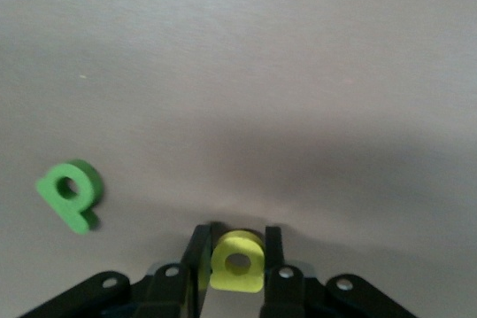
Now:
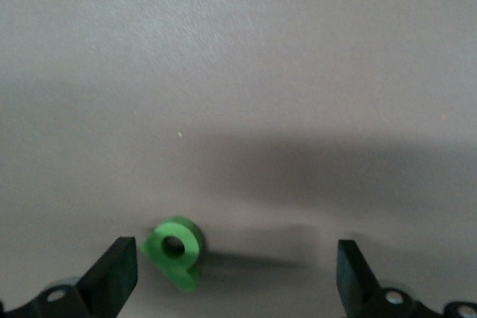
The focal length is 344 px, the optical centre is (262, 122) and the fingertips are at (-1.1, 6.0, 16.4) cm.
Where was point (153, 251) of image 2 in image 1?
[46, 187]
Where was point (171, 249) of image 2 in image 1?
[68, 190]
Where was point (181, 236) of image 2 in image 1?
[76, 179]
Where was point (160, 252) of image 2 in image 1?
[54, 190]
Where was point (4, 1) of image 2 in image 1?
out of view
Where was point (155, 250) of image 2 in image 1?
[48, 187]
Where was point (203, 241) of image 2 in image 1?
[101, 188]
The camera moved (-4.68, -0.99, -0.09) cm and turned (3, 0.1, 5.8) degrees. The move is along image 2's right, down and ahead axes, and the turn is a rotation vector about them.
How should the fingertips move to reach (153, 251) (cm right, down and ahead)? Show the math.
Same point in image 1: (46, 187)
Lens distortion: small
Corrected for the turn = (46, 187) rotated by (-3, -0.1, -5.8) degrees = (51, 228)
Shift in x = 51 - 153 = -102 px
Pixels from centre = 51 - 262 = -211 px
Depth = (focal length * move right - pixels from centre * move ahead) / shift = (344 * (-4.68) - (-211) * (-0.09)) / (-102) = (-1609.92 - 18.99) / (-102) = -1628.91 / (-102) = 16.0 cm
Right of the camera = (x - centre x) * depth / focal length = (153 - 262) * 16.0 / 344 = -5.1 cm
Down from the camera = (y - centre y) * depth / focal length = (251 - 122) * 16.0 / 344 = 6.0 cm
From the fingertips = (right, down, depth) - fingertips = (-5.1, 6.0, 16.0) - (-1.1, 6.0, 16.4) = (-4.0, 0.0, -0.4) cm
Between the fingers? maybe
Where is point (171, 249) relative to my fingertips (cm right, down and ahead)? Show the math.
Same point in image 1: (68, 190)
Lens distortion: small
Corrected for the turn = (68, 190) rotated by (-3, -0.1, -5.8) degrees = (74, 229)
Shift in x = 74 - 171 = -97 px
Pixels from centre = 74 - 262 = -188 px
Depth = (focal length * move right - pixels from centre * move ahead) / shift = (344 * (-4.68) - (-188) * (-0.09)) / (-97) = (-1609.92 - 16.92) / (-97) = -1626.84 / (-97) = 16.8 cm
Right of the camera = (x - centre x) * depth / focal length = (171 - 262) * 16.8 / 344 = -4.4 cm
Down from the camera = (y - centre y) * depth / focal length = (249 - 122) * 16.8 / 344 = 6.2 cm
From the fingertips = (right, down, depth) - fingertips = (-4.4, 6.2, 16.8) - (-1.1, 6.0, 16.4) = (-3.3, 0.2, 0.4) cm
Between the fingers? maybe
